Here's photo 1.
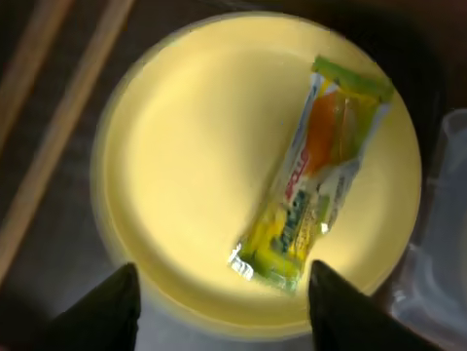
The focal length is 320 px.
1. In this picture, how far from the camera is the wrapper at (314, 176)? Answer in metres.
0.197
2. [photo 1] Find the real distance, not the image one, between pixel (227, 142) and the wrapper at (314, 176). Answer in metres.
0.059
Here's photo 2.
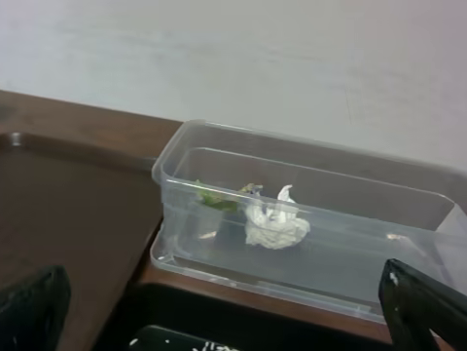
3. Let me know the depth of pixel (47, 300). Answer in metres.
0.084
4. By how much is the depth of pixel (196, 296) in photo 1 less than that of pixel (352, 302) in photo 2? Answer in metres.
0.105
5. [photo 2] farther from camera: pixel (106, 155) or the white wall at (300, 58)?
white wall at (300, 58)
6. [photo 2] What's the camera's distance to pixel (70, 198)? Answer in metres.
0.374
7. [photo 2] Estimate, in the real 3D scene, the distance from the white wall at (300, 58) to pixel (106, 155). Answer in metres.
0.355
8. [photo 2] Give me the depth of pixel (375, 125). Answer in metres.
0.576
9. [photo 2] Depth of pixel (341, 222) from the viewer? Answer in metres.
0.261
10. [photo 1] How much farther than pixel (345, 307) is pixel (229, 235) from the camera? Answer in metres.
0.137
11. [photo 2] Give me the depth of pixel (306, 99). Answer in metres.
0.571
